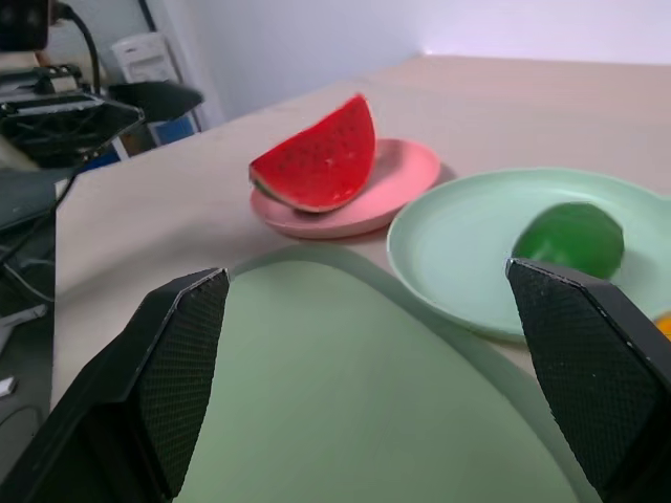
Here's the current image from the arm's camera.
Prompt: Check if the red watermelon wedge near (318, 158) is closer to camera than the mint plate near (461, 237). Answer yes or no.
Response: no

